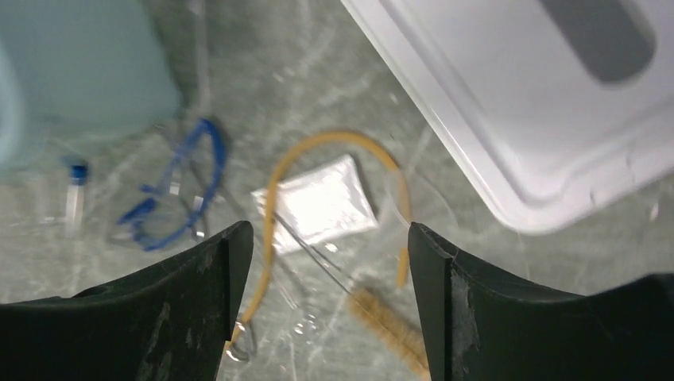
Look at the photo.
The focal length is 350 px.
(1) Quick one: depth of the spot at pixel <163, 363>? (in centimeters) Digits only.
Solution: 7.5
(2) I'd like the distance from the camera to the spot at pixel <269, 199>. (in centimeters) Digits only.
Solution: 29.4
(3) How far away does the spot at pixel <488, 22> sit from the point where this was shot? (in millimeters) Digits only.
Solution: 213
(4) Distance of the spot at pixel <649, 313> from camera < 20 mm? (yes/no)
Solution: No.
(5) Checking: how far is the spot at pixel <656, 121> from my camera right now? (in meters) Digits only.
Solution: 0.201
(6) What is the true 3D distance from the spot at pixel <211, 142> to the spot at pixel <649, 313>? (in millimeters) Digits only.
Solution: 309
